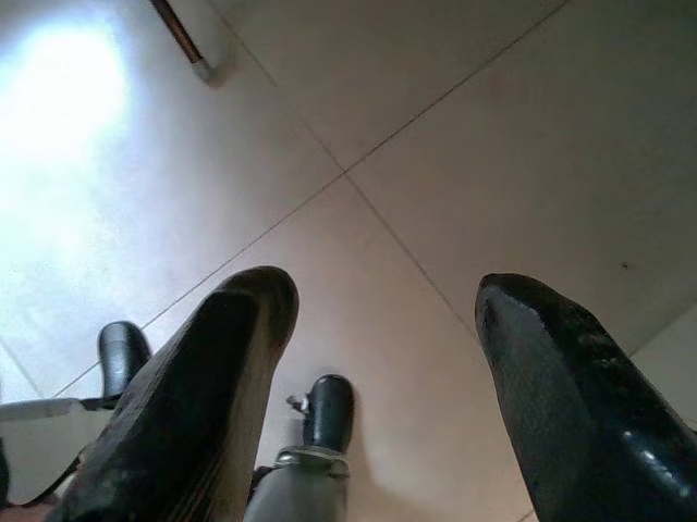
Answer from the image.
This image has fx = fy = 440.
Estimate how far from the lens the spot at pixel x=415, y=494 is. Measure in cm. Return JSON.
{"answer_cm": 65.3}
What is the distance between the camera and the spot at pixel x=105, y=199, in cm? Return JSON.
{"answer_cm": 68.8}
So how far away from us is the spot at pixel x=261, y=95 in this picture, in cm? Return JSON.
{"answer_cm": 70.0}
The spot at pixel x=59, y=389 — depth, in cm? Return JSON.
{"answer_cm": 66.2}
How far into the scene is the spot at pixel x=497, y=260, counting from the camera, in cm? Return JSON.
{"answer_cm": 68.7}
Distance between the spot at pixel x=59, y=389 and the spot at pixel x=422, y=467 please
Measure in cm. Return JSON.
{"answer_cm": 55.9}
